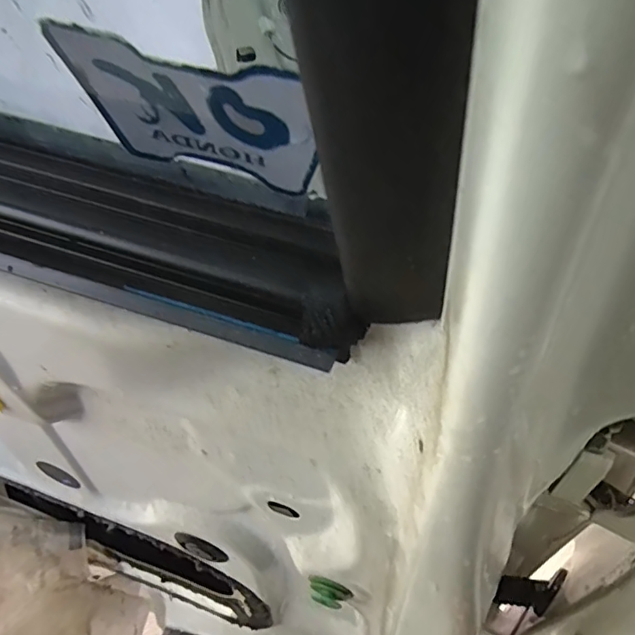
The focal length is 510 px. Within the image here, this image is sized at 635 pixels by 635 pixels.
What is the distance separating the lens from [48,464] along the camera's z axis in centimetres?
25.7

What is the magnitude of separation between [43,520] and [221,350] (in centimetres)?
41.3

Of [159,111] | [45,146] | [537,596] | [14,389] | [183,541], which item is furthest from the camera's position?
[537,596]

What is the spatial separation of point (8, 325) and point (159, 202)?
6.0cm

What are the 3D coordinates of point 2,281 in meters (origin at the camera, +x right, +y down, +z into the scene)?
(-0.079, -0.009, 0.126)

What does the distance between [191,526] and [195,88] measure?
20.1cm

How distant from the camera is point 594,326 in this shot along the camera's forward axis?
0.316 feet

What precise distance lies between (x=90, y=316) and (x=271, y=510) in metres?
0.107

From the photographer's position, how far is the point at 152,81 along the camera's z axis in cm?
9.5

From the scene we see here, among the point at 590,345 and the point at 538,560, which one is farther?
the point at 538,560

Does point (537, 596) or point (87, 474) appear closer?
point (87, 474)

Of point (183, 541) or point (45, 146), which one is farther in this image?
point (183, 541)

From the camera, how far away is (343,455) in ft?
0.443

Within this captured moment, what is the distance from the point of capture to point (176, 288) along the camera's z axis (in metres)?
0.116

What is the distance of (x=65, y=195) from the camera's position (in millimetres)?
119

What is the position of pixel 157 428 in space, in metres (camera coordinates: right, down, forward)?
(-0.057, 0.039, 0.179)

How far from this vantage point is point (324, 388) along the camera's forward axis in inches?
5.11

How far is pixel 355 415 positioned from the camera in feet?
0.422

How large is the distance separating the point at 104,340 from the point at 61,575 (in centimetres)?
40.0

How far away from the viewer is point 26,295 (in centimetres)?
12.9

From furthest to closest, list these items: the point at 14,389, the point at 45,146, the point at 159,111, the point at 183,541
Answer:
the point at 183,541
the point at 14,389
the point at 45,146
the point at 159,111

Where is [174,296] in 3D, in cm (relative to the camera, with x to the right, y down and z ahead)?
(-3.3, -0.5, 11.6)
